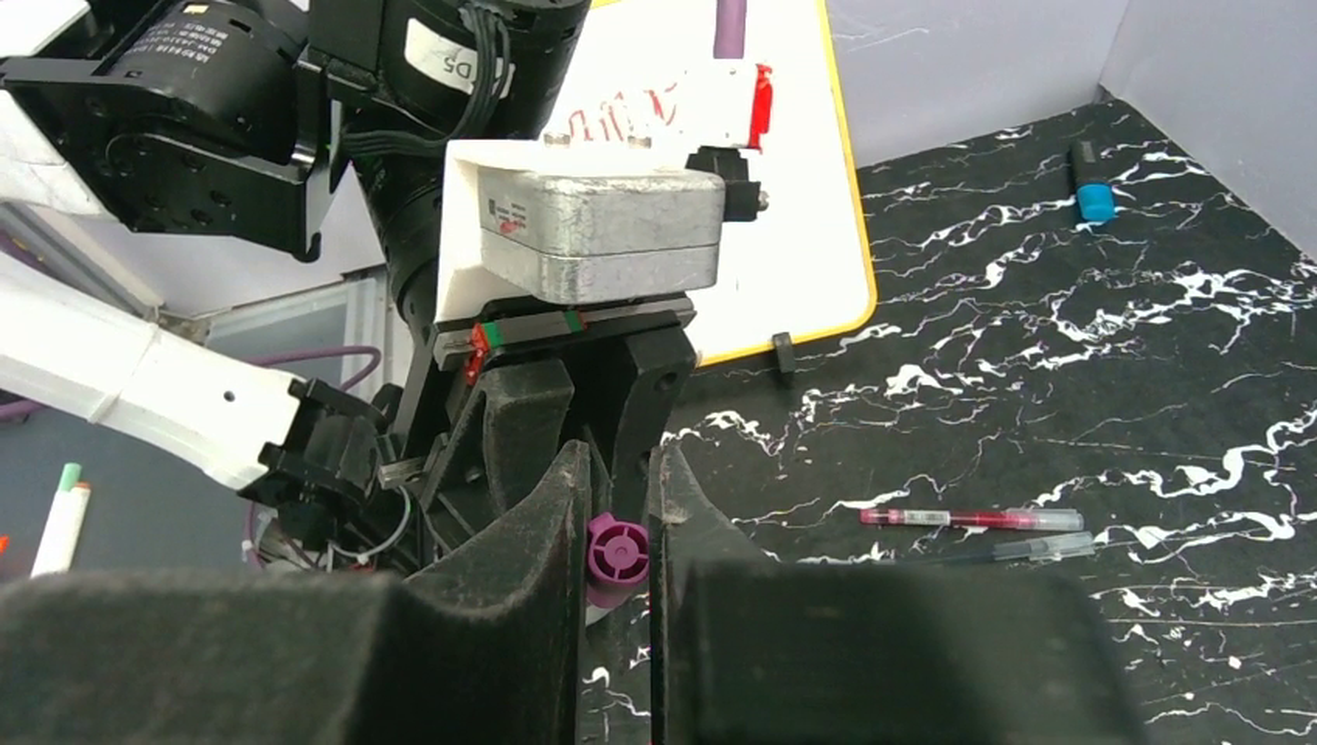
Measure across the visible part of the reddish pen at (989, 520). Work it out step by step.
Physical span ≈ 14.3 cm
Edge pixels: (861, 520), (1083, 520)
Apparent span = 1083 − 861 = 222 px
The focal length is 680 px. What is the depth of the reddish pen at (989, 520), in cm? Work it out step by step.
Distance = focal length × physical span ÷ apparent span = 680 × 14.3 ÷ 222 = 43.8 cm
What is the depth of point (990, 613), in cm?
3.3
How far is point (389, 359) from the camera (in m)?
0.628
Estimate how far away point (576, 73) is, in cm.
48.1
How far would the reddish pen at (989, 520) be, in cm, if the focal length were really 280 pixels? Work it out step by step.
Distance = focal length × physical span ÷ apparent span = 280 × 14.3 ÷ 222 = 18.0 cm
